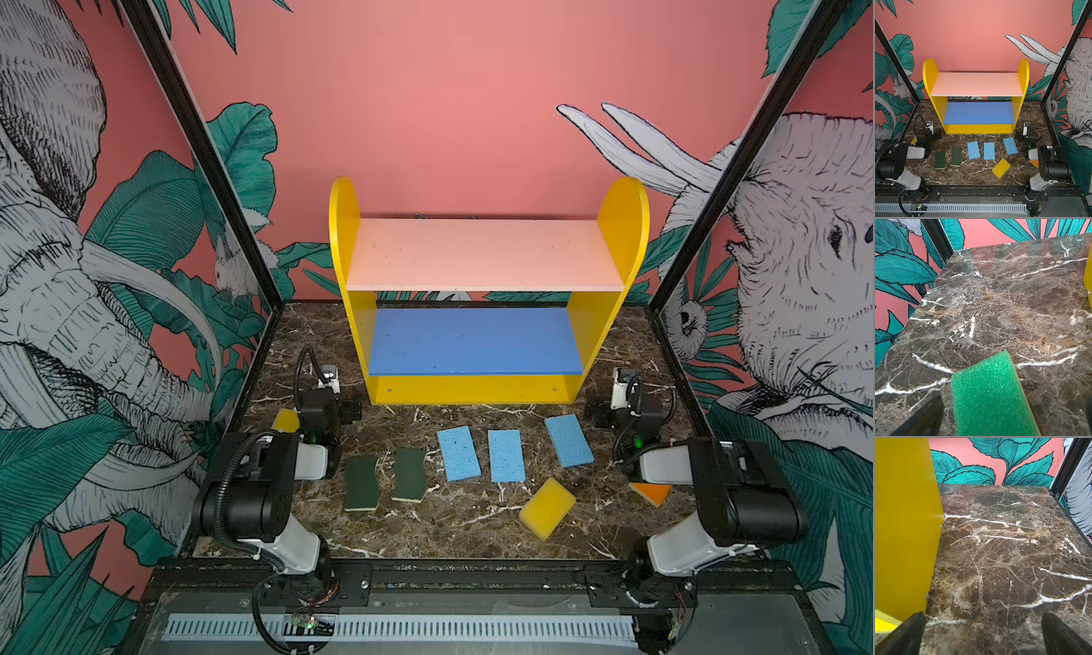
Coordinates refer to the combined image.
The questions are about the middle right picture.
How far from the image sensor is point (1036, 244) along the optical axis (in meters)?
0.317

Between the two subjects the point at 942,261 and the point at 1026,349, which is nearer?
the point at 1026,349

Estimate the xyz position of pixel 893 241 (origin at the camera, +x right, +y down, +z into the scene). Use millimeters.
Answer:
(-181, -168, 340)

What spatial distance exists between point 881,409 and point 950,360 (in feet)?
0.300

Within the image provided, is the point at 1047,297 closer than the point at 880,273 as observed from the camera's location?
Yes

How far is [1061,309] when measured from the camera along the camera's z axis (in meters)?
0.196

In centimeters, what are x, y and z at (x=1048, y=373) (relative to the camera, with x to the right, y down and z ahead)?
(7.4, 4.9, 15.7)

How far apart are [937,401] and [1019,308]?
0.167 m

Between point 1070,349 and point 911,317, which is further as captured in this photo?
point 911,317

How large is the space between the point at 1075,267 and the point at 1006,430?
10.29 inches

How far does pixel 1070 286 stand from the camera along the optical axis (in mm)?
215

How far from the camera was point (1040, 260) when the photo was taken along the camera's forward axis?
27.8 centimetres

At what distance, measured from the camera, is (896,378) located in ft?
0.757

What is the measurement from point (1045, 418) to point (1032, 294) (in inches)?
6.62

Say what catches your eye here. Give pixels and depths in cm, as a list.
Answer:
- green sponge (989, 407): 14.1 cm

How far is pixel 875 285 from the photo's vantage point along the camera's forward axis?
0.312 metres

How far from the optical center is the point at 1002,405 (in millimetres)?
138

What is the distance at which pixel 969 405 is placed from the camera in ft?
0.492
